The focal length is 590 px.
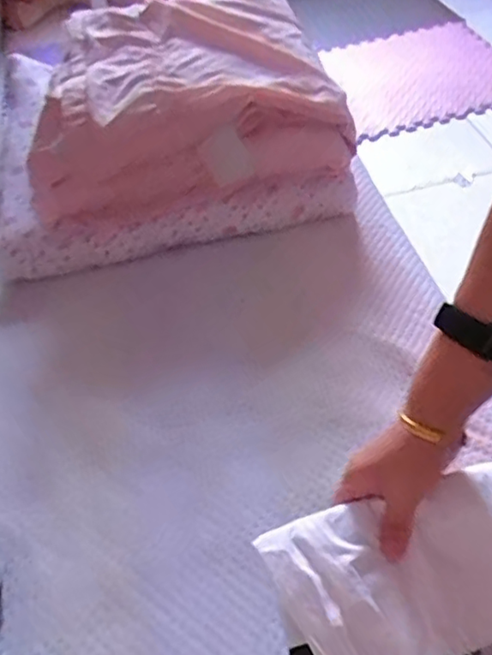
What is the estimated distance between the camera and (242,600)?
0.587 m

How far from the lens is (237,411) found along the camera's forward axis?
73.9cm

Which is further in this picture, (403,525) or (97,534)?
(97,534)

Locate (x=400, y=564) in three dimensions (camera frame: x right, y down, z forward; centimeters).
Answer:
(12.7, 19.4, 49.0)

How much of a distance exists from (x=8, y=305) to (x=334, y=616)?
0.652 m

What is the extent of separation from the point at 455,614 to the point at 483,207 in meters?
1.427

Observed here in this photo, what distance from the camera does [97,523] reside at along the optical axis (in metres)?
0.655

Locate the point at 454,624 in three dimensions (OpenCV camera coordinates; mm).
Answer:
(160, 228, 459)

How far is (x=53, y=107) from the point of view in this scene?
82.9 cm

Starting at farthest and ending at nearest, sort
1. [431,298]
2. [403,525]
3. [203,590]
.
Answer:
[431,298], [203,590], [403,525]

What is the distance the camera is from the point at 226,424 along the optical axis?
0.724m

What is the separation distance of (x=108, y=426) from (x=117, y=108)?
1.420 ft

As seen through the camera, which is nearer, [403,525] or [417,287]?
[403,525]

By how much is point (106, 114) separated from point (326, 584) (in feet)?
2.150

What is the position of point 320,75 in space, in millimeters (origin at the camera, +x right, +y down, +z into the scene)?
(109, -371, 856)

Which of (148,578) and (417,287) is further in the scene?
(417,287)

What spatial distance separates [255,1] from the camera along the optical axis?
100.6 centimetres

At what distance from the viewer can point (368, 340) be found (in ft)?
2.471

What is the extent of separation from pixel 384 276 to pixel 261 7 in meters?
0.528

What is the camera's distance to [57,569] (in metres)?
0.631

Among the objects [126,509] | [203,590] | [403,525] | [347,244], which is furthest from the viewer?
[347,244]

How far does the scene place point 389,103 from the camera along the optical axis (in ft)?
6.725

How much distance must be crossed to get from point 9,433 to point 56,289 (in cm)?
23.2
